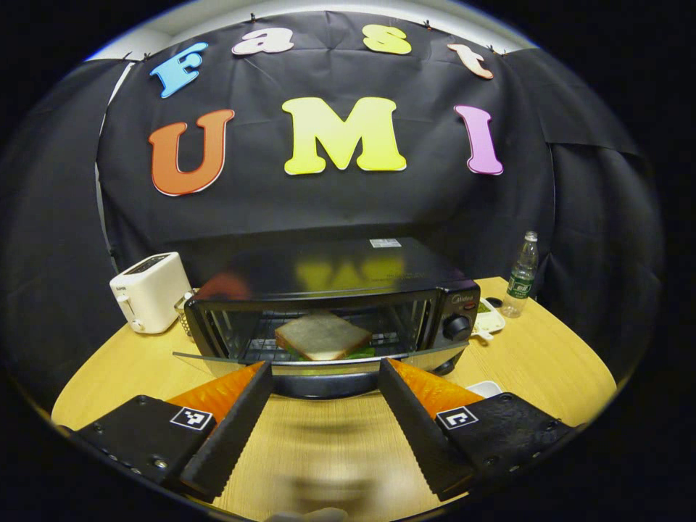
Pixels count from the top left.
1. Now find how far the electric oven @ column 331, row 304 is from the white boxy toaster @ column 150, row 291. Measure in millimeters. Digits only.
434
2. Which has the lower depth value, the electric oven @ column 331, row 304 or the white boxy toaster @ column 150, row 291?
electric oven
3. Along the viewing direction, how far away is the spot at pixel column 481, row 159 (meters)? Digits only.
0.617
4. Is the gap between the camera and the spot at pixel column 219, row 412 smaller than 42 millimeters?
no
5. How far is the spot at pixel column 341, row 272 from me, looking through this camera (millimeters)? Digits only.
271
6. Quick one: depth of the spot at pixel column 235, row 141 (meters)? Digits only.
0.536
